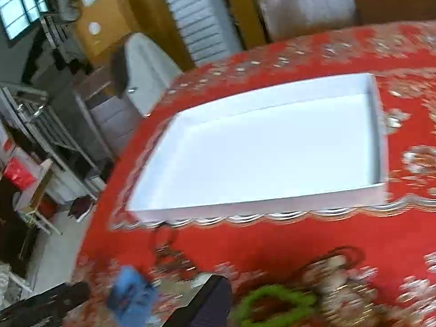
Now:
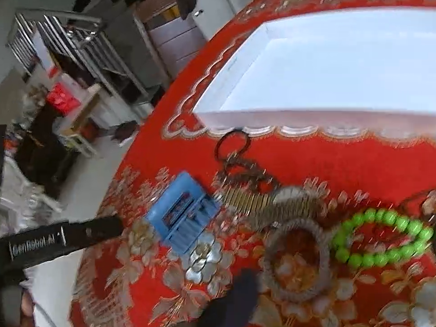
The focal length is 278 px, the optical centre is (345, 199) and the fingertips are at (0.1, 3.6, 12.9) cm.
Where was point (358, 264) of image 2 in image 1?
out of view
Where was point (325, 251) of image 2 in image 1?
[232, 323]
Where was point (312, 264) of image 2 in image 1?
out of view
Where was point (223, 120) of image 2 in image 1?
[153, 216]
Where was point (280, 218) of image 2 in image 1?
[200, 299]
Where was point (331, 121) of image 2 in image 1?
[233, 211]
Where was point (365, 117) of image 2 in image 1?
[258, 205]
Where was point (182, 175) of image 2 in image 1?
[128, 267]
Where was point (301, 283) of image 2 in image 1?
out of view
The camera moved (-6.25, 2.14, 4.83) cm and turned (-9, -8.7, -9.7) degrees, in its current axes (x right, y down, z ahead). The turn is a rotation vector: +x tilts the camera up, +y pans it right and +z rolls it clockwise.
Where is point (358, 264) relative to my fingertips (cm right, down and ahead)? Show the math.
In image 1: out of view, so can't triangulate
Depth by eye ~ 18.6 cm
Right of the camera ~ 0.9 cm
Down from the camera ~ 4.5 cm
From the fingertips = (right, down, depth) - fingertips = (0.9, 4.5, 18.6) - (0.1, 3.6, 12.9) = (0.8, 0.9, 5.7) cm
Between the fingers? no
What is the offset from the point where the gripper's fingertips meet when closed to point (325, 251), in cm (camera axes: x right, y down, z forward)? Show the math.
In image 1: (232, 323)
Lens distortion: too large to triangulate
Depth by eye ~ 18.5 cm
Right of the camera = (x - centre x) * depth / focal length = (325 - 345) * 18.5 / 278 = -1.3 cm
Down from the camera = (y - centre y) * depth / focal length = (251 - 199) * 18.5 / 278 = 3.5 cm
From the fingertips = (right, down, depth) - fingertips = (-1.3, 3.5, 18.5) - (0.1, 3.6, 12.9) = (-1.4, -0.1, 5.6) cm
Between the fingers? no
